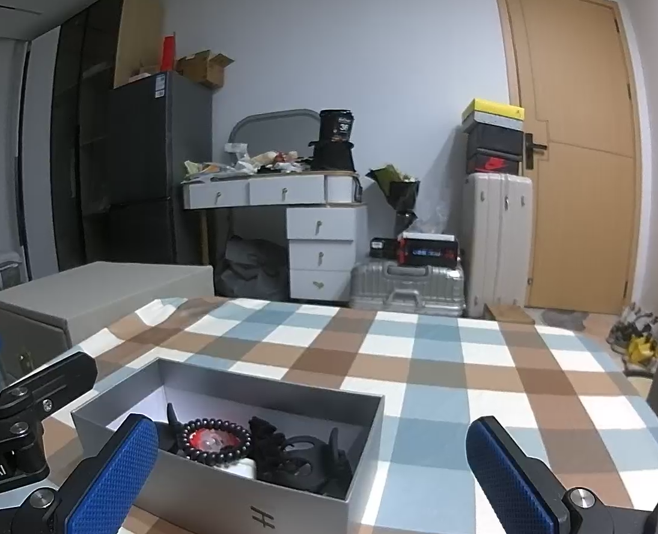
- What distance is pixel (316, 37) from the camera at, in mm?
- 2009 mm
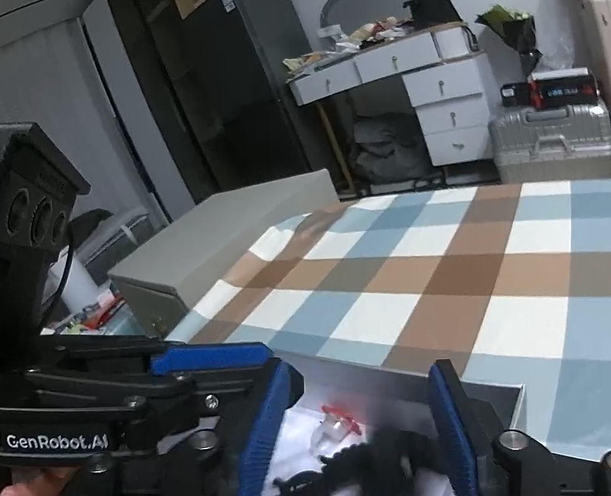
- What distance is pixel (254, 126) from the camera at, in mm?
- 2112 mm
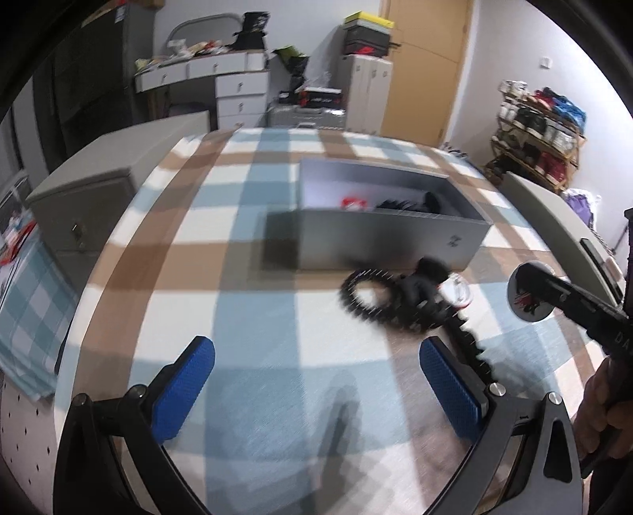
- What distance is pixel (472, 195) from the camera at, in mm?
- 378 mm
